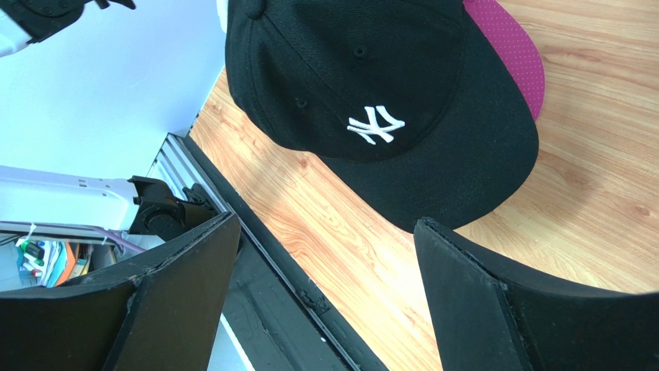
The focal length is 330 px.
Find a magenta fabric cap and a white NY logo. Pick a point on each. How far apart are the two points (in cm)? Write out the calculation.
Magenta fabric cap: at (511, 41), depth ≈ 26.2 cm
White NY logo: at (371, 129), depth ≈ 22.8 cm
Gap across the image ≈ 13.9 cm
Depth gap = 26.2 - 22.8 = 3.4 cm
Distance = sqrt(gap across the image^2 + depth gap^2) = sqrt(13.9^2 + 3.4^2) = 14.3 cm
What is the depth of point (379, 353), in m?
0.37
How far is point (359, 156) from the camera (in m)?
0.26
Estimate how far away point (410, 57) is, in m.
0.21
